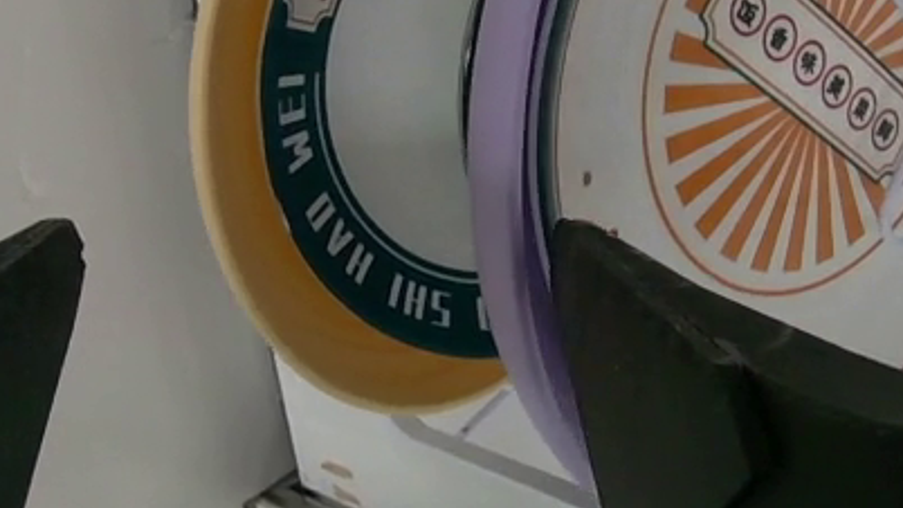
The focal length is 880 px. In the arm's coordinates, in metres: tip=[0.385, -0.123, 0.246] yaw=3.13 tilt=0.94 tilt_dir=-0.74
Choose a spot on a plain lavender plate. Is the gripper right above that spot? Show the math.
Plain lavender plate: at (517, 88)
Spot straight below the gripper: (801, 40)
Gap right in the picture ≈ 0.011 m, ignoring height (the point only appears left of the landing spot because of the viewpoint)
Gap up in the picture ≈ 0.020 m, ignoring height (the point only appears below the landing spot because of the viewpoint)
Picture right, in the arm's axes = (cos(yaw), sin(yaw)) = (cos(3.13), sin(3.13)) = (-1.000, 0.012)
Picture up, in the arm's axes = (-sin(yaw), cos(yaw)) = (-0.012, -1.000)
Move = gap right * picture right + gap up * picture up = 0.011 * (-1.000, 0.012) + 0.020 * (-0.012, -1.000) = (-0.011, -0.020) m
New position = tip + move = (0.385, -0.123) + (-0.011, -0.020) = (0.374, -0.143) m
Length of the move = sqrt((-0.011)^2 + (-0.020)^2) = 0.023 m
Lined up (within 0.02 m)? 0.023 >= 0.02, so no
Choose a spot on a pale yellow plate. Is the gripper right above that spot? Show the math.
Pale yellow plate: at (230, 156)
Spot straight below the gripper: (801, 40)
Gap right in the picture ≈ -0.076 m
Gap up in the picture ≈ -0.013 m
Picture right, in the arm's axes = (cos(yaw), sin(yaw)) = (cos(3.13), sin(3.13)) = (-1.000, 0.012)
Picture up, in the arm's axes = (-sin(yaw), cos(yaw)) = (-0.012, -1.000)
Move = gap right * picture right + gap up * picture up = -0.076 * (-1.000, 0.012) + (-0.013) * (-0.012, -1.000) = (0.076, 0.012) m
New position = tip + move = (0.385, -0.123) + (0.076, 0.012) = (0.461, -0.111) m
Length of the move = sqrt(0.076^2 + 0.012^2) = 0.077 m
Lined up (within 0.02 m)? 0.077 >= 0.02, so no
